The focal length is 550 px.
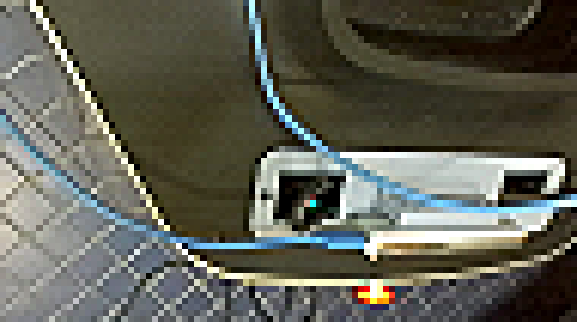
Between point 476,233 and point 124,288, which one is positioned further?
point 124,288

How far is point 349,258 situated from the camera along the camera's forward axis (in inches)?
12.64

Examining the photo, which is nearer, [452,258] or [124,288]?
[452,258]

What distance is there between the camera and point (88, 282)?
644 millimetres

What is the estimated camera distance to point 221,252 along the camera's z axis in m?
0.287

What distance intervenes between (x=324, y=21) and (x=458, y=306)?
0.842 m

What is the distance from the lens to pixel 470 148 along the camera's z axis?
1.109ft

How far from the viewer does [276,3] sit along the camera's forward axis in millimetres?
253

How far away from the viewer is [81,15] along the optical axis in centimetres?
22.4

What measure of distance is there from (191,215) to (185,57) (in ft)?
0.255

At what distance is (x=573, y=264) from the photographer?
1019 mm

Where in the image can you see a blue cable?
(45, 161)

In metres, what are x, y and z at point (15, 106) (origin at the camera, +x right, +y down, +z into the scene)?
(-0.276, -0.056, 0.532)

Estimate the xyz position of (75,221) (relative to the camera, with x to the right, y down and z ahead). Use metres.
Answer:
(-0.246, 0.070, 0.606)

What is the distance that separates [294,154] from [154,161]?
73 mm

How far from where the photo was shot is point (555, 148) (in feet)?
1.209

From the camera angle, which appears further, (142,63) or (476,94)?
(476,94)
